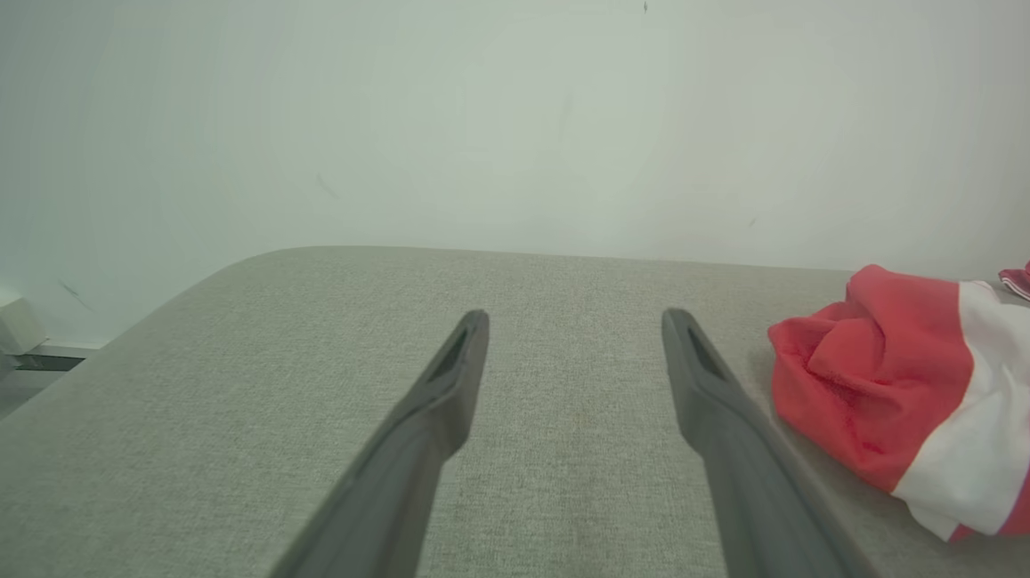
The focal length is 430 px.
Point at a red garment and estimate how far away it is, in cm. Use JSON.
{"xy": [963, 395], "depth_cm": 19.4}
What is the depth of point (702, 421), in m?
0.082
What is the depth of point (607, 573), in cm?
17.7
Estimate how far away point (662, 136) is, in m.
0.544
